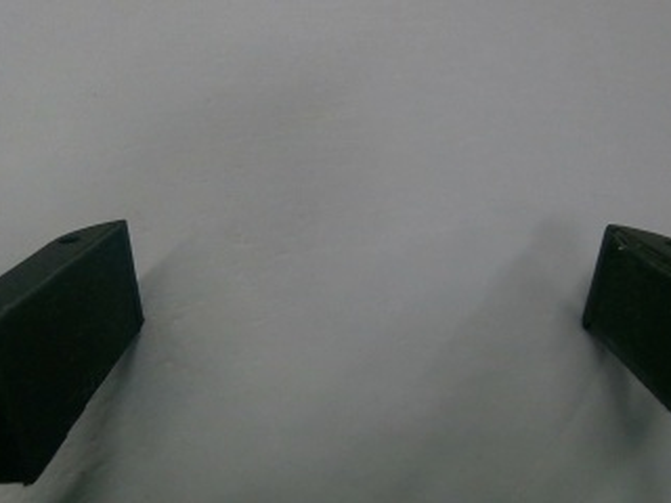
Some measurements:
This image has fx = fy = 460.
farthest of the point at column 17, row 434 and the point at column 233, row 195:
The point at column 233, row 195.
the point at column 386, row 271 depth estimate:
4 inches.
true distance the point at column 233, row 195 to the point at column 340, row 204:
1 inch.
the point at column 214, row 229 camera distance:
4 inches.
